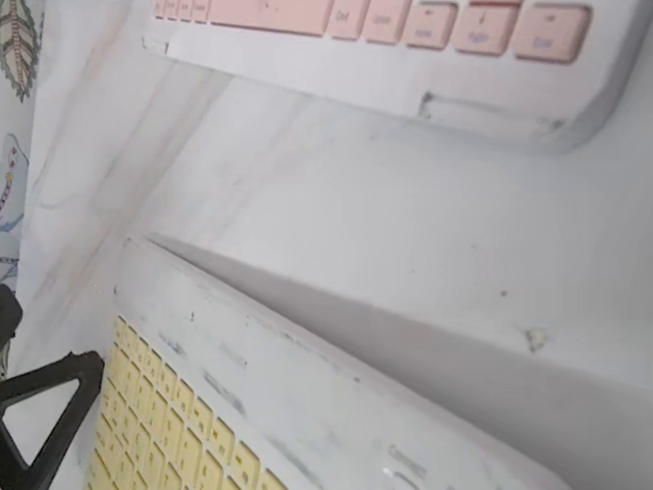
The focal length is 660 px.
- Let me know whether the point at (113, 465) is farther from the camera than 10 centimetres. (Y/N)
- Y
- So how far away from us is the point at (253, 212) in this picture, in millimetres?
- 211 millimetres
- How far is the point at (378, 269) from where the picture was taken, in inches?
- 6.3 inches
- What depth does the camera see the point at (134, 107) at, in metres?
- 0.320 metres
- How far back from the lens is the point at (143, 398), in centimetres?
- 25.3 centimetres
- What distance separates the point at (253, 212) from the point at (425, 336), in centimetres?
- 8.3 centimetres
